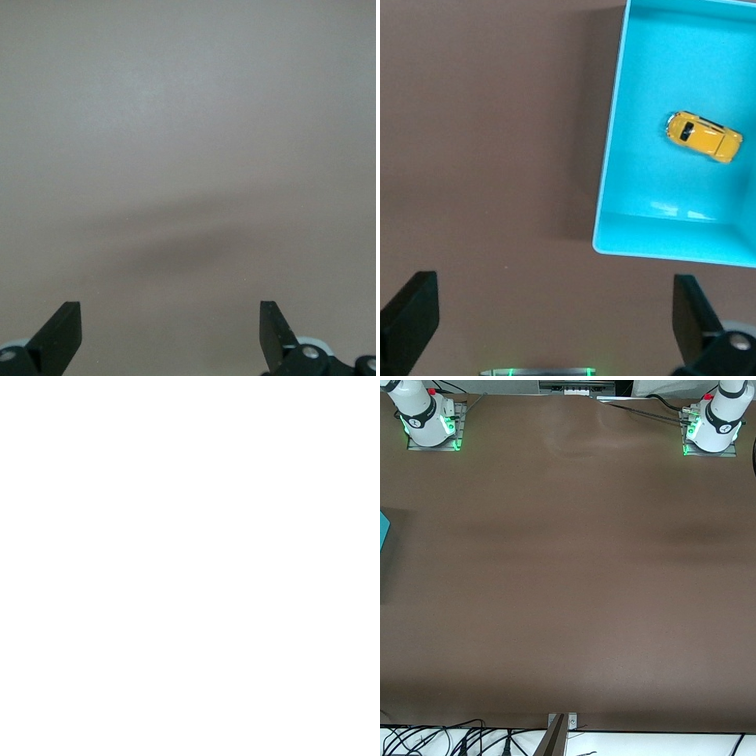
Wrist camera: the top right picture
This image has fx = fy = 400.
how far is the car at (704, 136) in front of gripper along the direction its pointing 37.6 cm
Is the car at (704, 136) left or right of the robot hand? right
